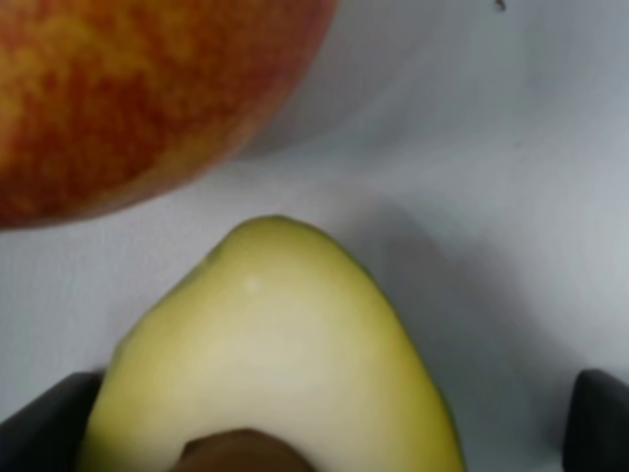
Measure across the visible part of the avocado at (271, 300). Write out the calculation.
Real size ≈ 3.4 cm
Edge pixels: (271, 216), (271, 435)
Size in the image = 435 - 216 = 219 px
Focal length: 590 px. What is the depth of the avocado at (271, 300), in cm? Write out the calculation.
Distance from the camera = focal length × real size / size in the image = 590 × 3.4 / 219 = 9.2 cm
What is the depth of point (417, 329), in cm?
12.7
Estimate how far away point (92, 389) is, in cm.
11.3
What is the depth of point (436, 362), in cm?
12.9
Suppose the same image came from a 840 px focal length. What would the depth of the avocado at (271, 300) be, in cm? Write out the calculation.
Distance from the camera = focal length × real size / size in the image = 840 × 3.4 / 219 = 13.0 cm
